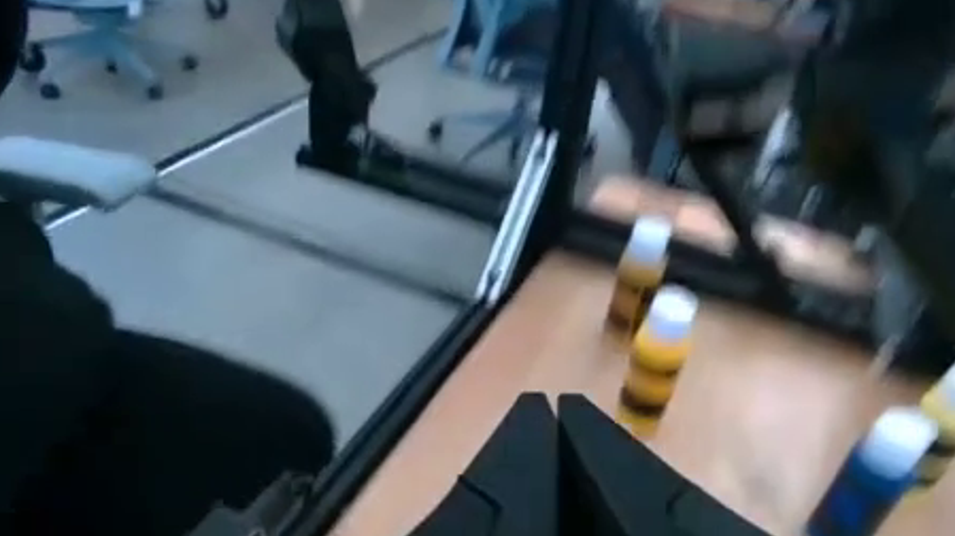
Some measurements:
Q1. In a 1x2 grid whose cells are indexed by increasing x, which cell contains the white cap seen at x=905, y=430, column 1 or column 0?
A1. column 1

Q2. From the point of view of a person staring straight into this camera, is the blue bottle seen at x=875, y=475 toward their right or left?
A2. left

